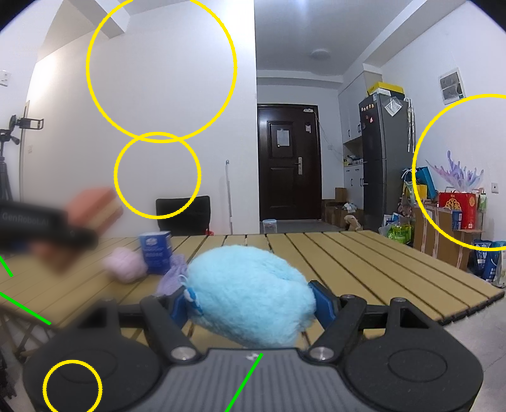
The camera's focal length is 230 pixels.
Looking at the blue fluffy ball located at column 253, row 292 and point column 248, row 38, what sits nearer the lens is the blue fluffy ball located at column 253, row 292.
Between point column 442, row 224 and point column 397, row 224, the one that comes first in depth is point column 442, row 224.
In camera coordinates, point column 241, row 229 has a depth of 1.9 metres.
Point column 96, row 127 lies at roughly 1.7 metres from the camera.
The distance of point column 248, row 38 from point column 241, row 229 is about 1.8 metres.
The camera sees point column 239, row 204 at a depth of 1.9 metres.
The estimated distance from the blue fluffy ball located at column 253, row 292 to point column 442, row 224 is 1.9 metres.
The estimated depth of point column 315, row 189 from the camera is 4.2 metres.
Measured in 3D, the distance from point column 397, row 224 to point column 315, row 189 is 2.1 metres.
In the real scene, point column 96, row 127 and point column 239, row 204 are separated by 1.6 metres, point to point.
